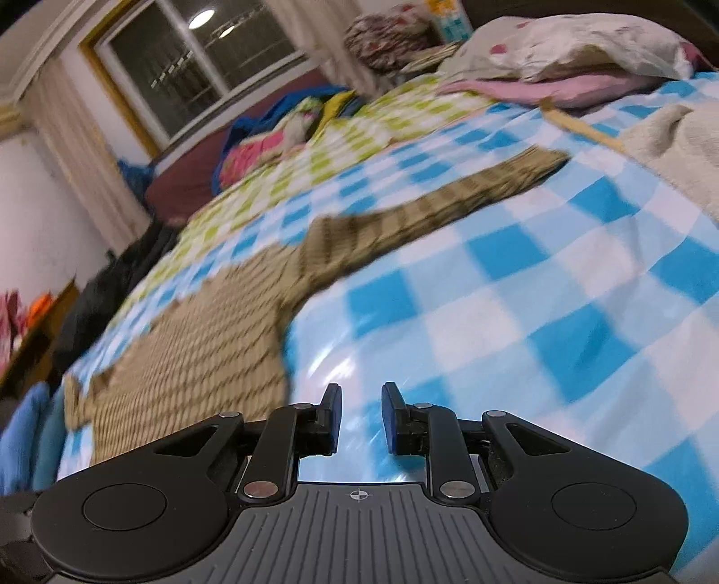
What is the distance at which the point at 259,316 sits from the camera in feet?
1.076

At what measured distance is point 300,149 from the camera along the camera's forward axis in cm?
115.0

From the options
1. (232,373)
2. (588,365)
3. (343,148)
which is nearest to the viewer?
(588,365)

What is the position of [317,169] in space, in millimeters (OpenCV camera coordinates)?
(-103, -338, 750)

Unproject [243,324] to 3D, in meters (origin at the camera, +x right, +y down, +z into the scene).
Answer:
(-0.123, 0.014, 0.340)

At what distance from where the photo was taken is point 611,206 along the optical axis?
21.9cm

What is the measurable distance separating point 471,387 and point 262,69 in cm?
262.3

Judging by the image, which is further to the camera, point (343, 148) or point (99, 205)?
point (99, 205)

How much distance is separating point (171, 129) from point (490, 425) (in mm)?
2966

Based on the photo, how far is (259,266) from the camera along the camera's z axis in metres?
0.429

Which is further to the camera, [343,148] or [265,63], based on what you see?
[265,63]

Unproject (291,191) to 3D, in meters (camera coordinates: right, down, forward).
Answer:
(-0.151, -0.262, 0.697)

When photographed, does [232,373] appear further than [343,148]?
No

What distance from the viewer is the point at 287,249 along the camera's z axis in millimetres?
439

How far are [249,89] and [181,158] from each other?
2.280 feet

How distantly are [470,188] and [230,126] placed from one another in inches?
83.93

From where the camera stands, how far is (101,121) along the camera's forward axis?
1.741 meters

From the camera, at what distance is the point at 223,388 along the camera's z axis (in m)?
0.285

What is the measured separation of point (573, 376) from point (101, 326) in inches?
46.66

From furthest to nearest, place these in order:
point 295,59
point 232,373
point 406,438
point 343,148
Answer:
point 295,59, point 343,148, point 232,373, point 406,438

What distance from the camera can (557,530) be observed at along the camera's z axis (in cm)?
4.0

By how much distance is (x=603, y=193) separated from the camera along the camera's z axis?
23.3 cm

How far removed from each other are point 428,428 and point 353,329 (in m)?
0.184
